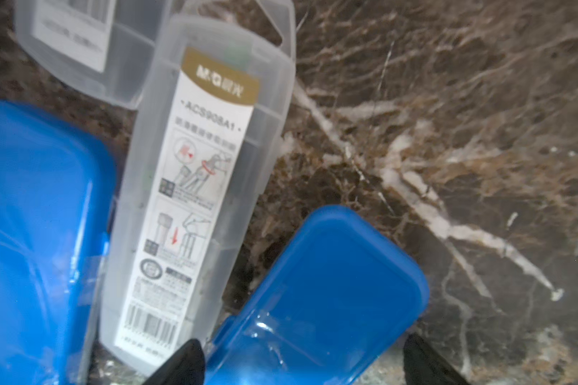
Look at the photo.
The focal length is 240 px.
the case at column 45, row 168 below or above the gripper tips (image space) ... Above
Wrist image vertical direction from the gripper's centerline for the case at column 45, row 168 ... Up
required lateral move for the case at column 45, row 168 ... Left
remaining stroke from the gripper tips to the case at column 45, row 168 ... 21 mm
